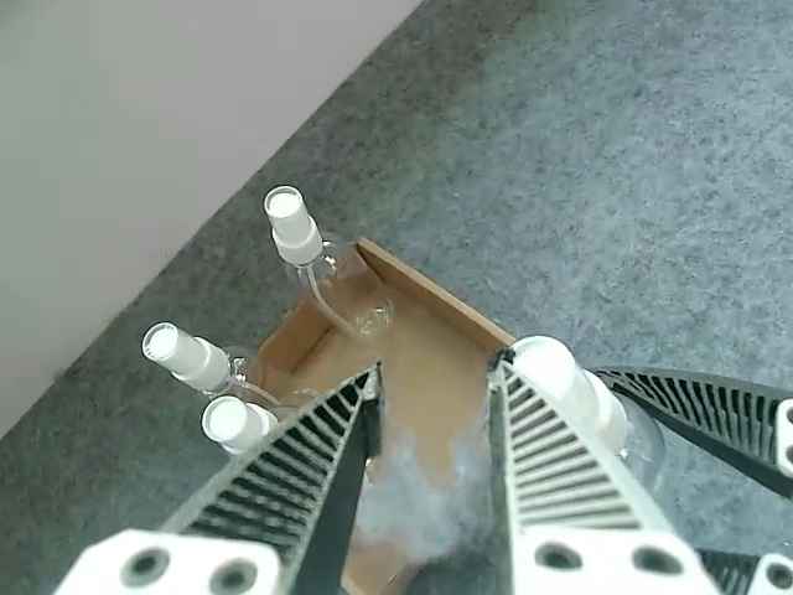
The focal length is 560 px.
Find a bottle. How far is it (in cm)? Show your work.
Position in the image: (326, 265)
Edge pixels: (301, 287), (349, 243)
Size in the image = √((349 − 301)² + (287 − 243)²) = 65 px
Real size ≈ 3.7 cm
Distance from the camera = focal length × real size / size in the image = 560 × 3.7 / 65 = 31.9 cm
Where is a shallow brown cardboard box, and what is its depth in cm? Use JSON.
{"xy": [444, 341], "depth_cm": 35.7}
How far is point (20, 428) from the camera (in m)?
0.44
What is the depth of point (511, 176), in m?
0.39
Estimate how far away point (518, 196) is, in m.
0.39
